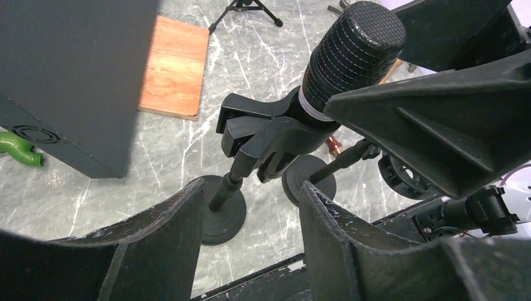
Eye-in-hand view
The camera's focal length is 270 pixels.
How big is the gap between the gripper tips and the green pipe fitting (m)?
0.376 meters
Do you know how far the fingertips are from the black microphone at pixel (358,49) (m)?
0.088 meters
